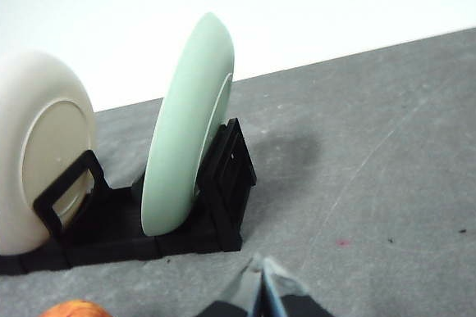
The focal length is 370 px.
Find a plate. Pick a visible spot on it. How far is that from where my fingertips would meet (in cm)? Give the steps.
Where the fingertips would meet: at (263, 266), depth ~ 13.4 cm
Plate: at (194, 106), depth ~ 25.0 cm
Ahead = object depth - fingertip depth = 25.0 - 13.4 = 11.6 cm
Right of the fingertips ~ -4.7 cm
Down from the fingertips ~ -8.6 cm
Straight-line distance = sqrt(ahead**2 + right**2 + down**2) = sqrt(11.6**2 + (-4.7)**2 + (-8.6)**2) = 15.2 cm
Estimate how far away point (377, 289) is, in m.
0.26
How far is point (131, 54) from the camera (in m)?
0.76
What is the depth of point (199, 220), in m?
0.33
